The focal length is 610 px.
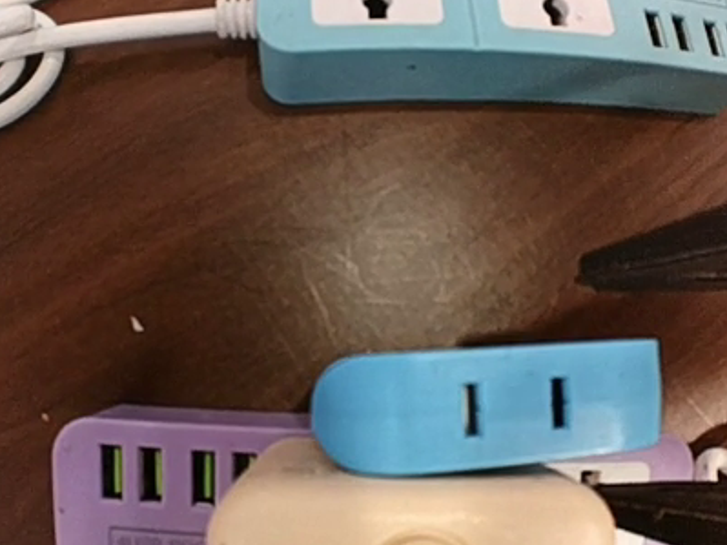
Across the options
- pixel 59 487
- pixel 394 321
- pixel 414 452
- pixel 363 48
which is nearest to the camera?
pixel 414 452

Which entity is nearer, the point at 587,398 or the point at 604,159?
the point at 587,398

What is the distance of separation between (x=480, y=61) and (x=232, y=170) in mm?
75

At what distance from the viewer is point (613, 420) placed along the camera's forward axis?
3.22 inches

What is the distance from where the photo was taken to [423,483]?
0.248 ft

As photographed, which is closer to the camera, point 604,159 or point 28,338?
point 28,338

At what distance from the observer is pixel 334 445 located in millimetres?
81

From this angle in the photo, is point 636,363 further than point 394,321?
No

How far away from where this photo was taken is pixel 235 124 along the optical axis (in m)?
0.17

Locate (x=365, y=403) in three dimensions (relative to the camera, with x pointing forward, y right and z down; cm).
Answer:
(7.9, 0.0, 1.7)

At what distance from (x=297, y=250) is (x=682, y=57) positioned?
125mm

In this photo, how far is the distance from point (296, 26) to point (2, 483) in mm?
150

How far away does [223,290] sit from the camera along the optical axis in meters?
0.17

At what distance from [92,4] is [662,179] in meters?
0.19

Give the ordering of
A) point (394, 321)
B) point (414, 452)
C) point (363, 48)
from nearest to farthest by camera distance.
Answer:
point (414, 452) < point (363, 48) < point (394, 321)

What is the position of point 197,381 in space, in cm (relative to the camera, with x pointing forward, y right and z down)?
(16.1, -4.5, 2.9)

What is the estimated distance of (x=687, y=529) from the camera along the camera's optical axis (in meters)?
0.08

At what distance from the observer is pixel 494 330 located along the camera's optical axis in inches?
6.68

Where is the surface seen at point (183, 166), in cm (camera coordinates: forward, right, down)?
(17.0, -5.2, -3.1)

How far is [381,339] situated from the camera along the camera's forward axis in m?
0.17

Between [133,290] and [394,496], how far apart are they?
0.12 metres

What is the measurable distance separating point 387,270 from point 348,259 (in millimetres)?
11

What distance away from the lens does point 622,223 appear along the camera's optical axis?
0.585 feet
